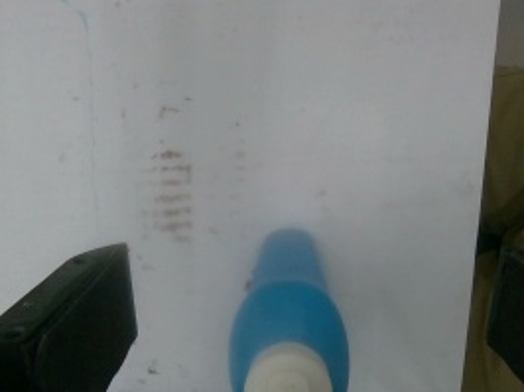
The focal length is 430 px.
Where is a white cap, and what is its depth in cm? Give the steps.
Pixel: (290, 383)
Opposite edges: (245, 389), (331, 389)
Size in pixels = 331 - 245 = 86 px
Actual size ≈ 3.1 cm
Depth = focal length × actual size / size in pixels = 430 × 3.1 / 86 = 15.5 cm
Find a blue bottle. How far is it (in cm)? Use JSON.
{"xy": [290, 347], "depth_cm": 15.6}
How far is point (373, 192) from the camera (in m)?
0.324
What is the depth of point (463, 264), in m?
0.329
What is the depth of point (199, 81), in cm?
31.7
